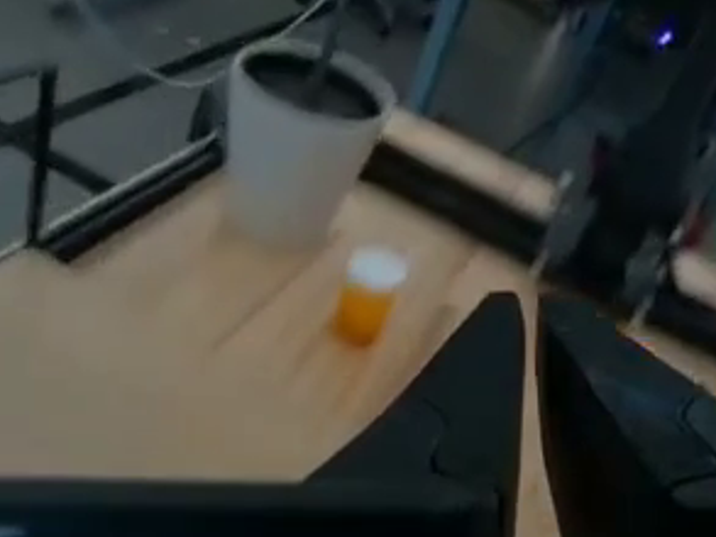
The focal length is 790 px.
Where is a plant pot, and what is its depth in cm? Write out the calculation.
Position in the image: (299, 137)
Edges: (228, 109), (357, 174)
Apparent size = √((357 - 228)² + (174 - 109)²) = 144 px
True size ≈ 11.4 cm
Distance = focal length × true size / apparent size = 790 × 11.4 / 144 = 62.5 cm
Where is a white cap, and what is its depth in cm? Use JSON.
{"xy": [375, 272], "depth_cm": 59.8}
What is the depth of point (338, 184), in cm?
65.8
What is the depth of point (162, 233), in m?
0.644
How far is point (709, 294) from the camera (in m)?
0.865
